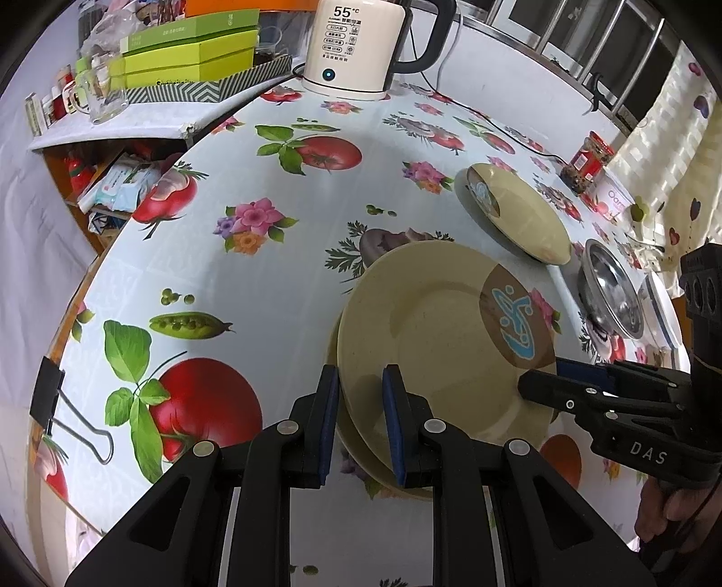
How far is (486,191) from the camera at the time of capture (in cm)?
25.6

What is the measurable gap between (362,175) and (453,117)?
0.319 metres

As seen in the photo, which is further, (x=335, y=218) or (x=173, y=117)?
(x=173, y=117)

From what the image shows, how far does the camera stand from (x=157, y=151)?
487 millimetres

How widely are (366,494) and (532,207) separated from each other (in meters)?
0.338

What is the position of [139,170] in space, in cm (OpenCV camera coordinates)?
(-53.3, -32.2, 45.8)

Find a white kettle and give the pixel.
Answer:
[361, 45]

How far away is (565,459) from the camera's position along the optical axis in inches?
5.73

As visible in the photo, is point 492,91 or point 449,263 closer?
point 449,263

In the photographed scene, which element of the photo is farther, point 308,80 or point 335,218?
point 308,80

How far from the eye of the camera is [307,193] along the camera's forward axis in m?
0.211

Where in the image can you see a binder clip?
(50, 393)

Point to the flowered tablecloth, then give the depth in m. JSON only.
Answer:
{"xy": [271, 271], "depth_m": 0.171}

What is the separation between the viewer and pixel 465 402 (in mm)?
141

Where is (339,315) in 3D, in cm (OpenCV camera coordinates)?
(-1.2, 0.7, 16.6)

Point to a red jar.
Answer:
(587, 163)

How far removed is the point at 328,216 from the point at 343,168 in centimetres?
6.9

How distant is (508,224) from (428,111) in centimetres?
28.8

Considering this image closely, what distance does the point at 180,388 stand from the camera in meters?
0.125

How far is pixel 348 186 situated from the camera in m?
0.225

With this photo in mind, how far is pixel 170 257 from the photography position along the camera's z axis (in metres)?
0.159
